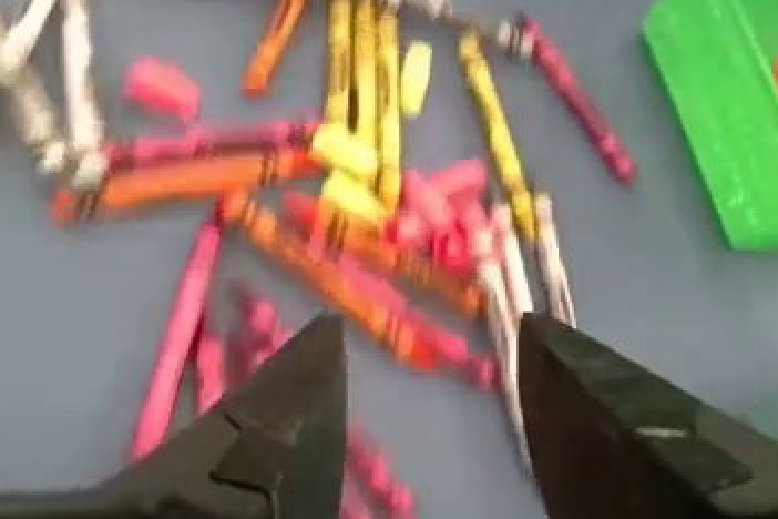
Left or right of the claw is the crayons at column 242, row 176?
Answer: Left
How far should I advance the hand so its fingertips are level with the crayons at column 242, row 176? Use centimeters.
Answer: 14.0 cm
